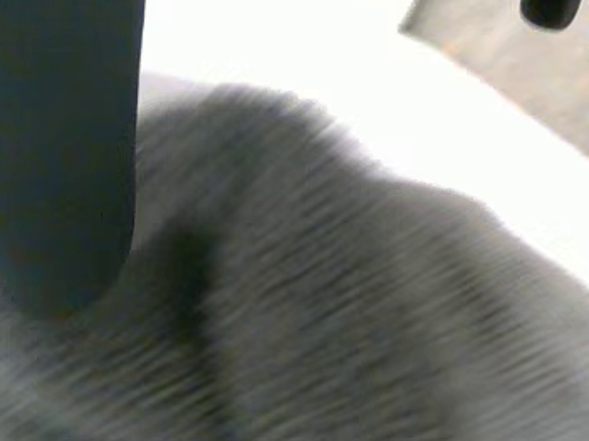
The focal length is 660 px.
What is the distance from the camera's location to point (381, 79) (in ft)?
2.147

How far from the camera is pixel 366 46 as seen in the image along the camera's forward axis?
73.1 cm

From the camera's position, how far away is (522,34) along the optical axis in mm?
762

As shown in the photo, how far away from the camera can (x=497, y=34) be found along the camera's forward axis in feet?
2.594

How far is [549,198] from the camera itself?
564mm

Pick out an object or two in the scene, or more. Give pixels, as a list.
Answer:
- towel (378, 416)

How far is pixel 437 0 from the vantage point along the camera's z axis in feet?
2.834

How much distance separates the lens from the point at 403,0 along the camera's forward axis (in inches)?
33.83
